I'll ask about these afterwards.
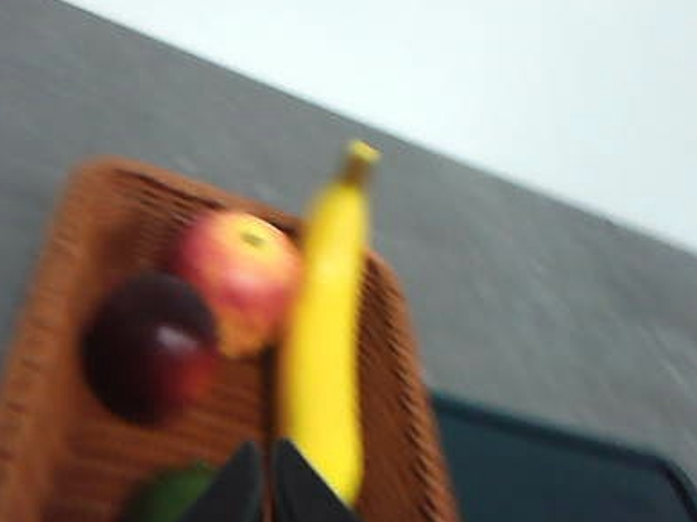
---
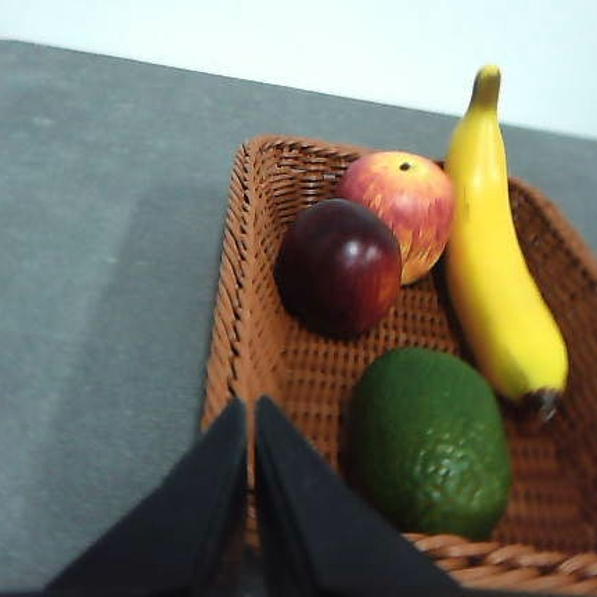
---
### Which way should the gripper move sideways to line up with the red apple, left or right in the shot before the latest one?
left

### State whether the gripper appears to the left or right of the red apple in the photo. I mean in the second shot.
left

